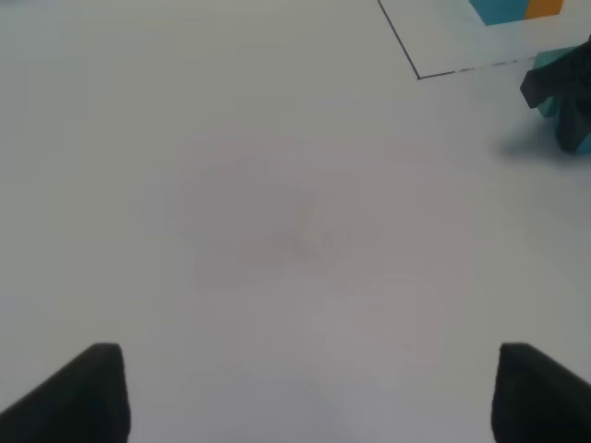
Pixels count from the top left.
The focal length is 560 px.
> Tell me how far into the scene the spot at [423, 407] sits, measured from the camera.
34 centimeters
> Need the farther of the spot at [449, 276] and the spot at [359, 164] from the camera.
the spot at [359, 164]
> Estimate the camera's range to the spot at [63, 377].
10 centimeters
> how far the spot at [63, 377] from the spot at [18, 317]
32 centimeters
> 20 centimeters: is the spot at [18, 317] farther than that from the camera?
yep
